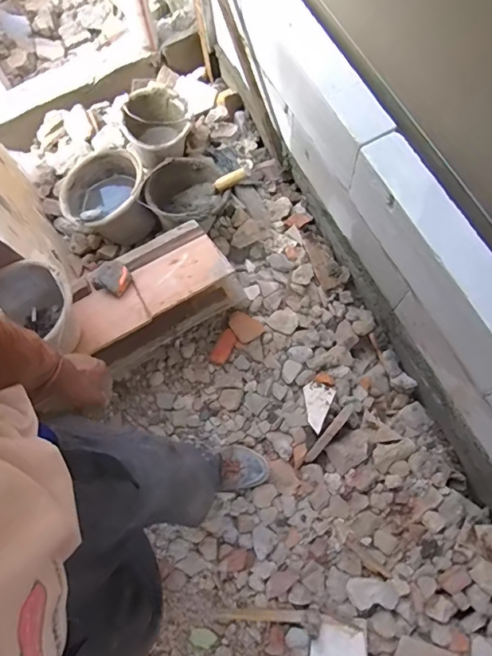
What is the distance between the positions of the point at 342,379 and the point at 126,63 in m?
1.443

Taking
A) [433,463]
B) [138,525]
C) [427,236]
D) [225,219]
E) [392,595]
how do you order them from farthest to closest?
[225,219]
[433,463]
[392,595]
[427,236]
[138,525]

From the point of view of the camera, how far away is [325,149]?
4.093 feet

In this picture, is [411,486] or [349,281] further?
[349,281]

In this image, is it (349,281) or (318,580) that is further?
(349,281)

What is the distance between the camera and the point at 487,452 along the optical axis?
1.205 m

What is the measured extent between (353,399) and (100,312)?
78.0 cm

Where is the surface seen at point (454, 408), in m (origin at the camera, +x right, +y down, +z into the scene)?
(0.573, 0.219, 1.256)

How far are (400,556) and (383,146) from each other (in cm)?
109.0

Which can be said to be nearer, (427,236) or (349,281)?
(427,236)

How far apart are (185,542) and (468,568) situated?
2.617 feet

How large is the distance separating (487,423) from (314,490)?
50.7 cm

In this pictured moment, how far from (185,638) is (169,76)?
199.0 centimetres

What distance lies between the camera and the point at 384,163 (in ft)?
3.445

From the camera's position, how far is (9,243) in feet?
3.348

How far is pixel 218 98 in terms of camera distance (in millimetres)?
1711

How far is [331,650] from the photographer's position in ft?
4.025

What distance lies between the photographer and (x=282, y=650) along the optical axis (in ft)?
3.994

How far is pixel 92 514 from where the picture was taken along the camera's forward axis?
52.4 centimetres

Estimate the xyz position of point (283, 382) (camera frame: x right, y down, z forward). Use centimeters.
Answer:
(11.4, 16.8, 141.2)

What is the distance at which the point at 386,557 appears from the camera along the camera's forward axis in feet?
4.206

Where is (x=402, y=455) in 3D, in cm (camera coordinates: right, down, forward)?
(46.0, 37.6, 134.9)

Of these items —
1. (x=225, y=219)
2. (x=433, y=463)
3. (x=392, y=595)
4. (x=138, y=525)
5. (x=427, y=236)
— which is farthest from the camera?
(x=225, y=219)
